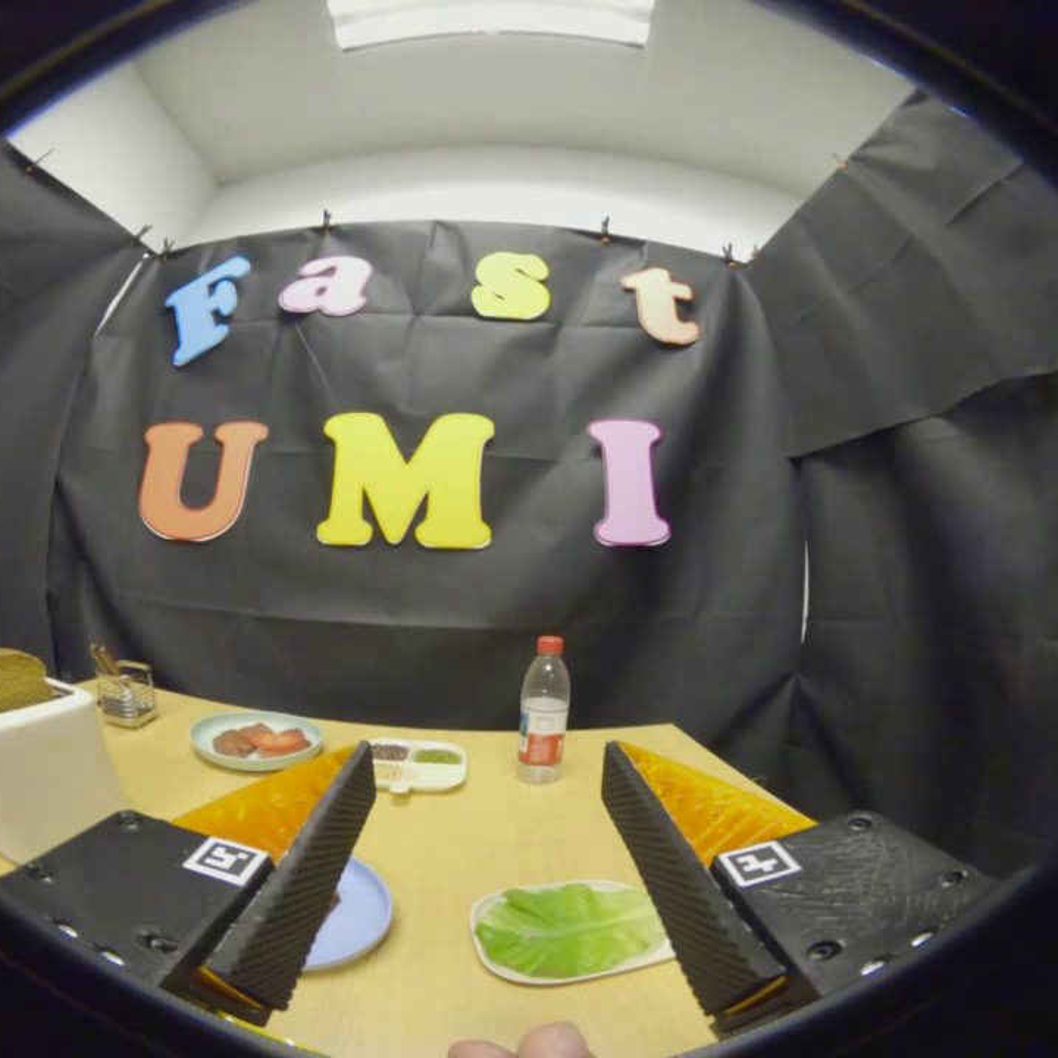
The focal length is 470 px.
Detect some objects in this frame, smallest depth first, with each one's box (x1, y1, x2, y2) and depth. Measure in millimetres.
- white divided sauce dish: [369, 738, 467, 795], 543 mm
- plastic bottle: [517, 635, 570, 785], 556 mm
- colorful foam letter: [140, 422, 269, 542], 845 mm
- colorful foam letter: [166, 256, 251, 367], 891 mm
- colorful foam letter: [316, 413, 494, 550], 950 mm
- colorful foam letter: [279, 256, 372, 317], 954 mm
- colorful foam letter: [588, 419, 672, 547], 957 mm
- colorful foam letter: [470, 251, 550, 320], 995 mm
- colorful foam letter: [622, 267, 699, 345], 1007 mm

